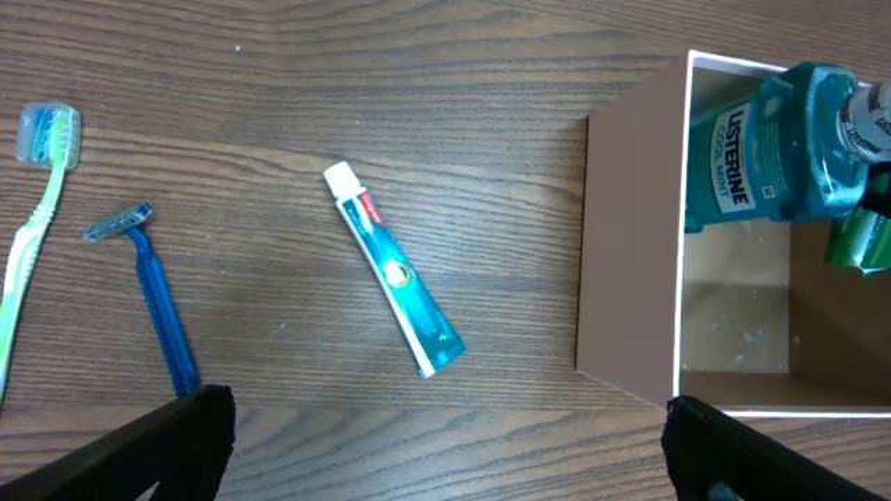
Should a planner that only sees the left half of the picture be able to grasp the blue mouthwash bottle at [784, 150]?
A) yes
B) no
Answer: B
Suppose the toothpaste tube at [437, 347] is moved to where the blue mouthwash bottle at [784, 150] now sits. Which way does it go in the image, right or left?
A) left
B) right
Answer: B
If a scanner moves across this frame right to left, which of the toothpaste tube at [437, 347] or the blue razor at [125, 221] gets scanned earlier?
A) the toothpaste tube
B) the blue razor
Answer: A
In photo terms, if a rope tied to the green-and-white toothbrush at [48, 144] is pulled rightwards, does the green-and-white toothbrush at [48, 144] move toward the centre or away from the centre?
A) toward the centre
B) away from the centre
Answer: A
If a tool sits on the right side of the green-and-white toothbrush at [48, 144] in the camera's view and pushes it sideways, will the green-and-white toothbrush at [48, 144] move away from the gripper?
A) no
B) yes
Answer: B
